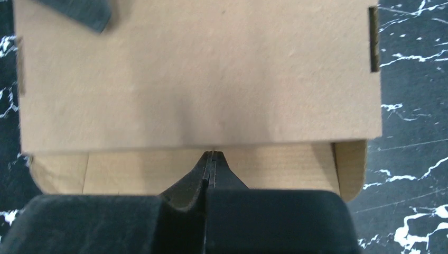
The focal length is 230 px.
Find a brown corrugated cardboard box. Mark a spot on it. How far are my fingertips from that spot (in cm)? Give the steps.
Where the fingertips would meet: at (212, 156), depth ≈ 14.9 cm
Brown corrugated cardboard box: at (237, 76), depth ≈ 11.2 cm
Forward = object depth − fingertip depth = 11.2 − 14.9 = -3.7 cm
Right of the fingertips ≈ 1.4 cm
Down from the fingertips ≈ -4.3 cm
Total distance = √(forward² + right² + down²) = √((-3.7)² + 1.4² + (-4.3)²) = 5.8 cm
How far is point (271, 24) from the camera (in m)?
0.109
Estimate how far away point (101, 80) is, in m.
0.116
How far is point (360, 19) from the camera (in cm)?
10.6
